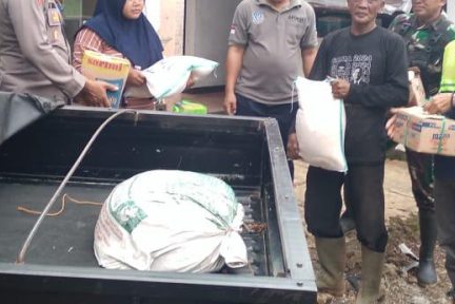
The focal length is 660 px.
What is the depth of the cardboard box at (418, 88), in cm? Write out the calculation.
Endpoints: (413, 70), (415, 106)
Real size ≈ 18.5 cm
Size in the image = √((415 − 413)² + (106 − 70)²) = 36 px
Distance from the camera = focal length × real size / size in the image = 660 × 18.5 / 36 = 339.2 cm
